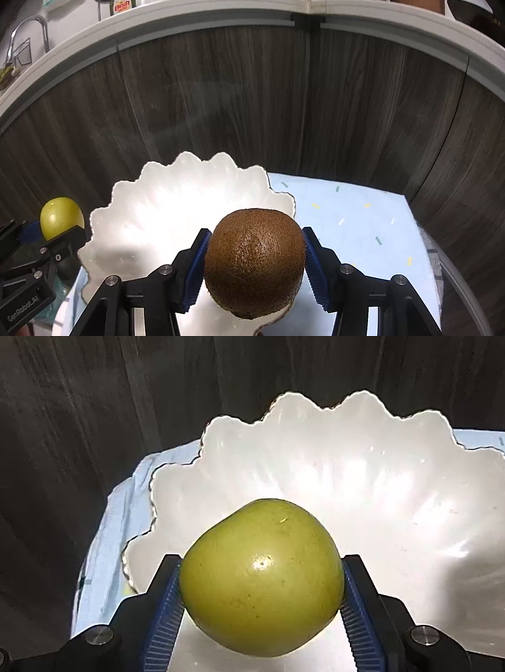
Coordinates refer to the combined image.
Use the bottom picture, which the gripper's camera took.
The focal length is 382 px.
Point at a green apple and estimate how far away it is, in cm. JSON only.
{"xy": [262, 575], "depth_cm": 8.9}
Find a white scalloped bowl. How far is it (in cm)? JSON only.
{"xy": [440, 479], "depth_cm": 28.7}
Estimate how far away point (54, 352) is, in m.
0.293
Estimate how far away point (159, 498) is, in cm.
23.3
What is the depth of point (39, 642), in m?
0.486
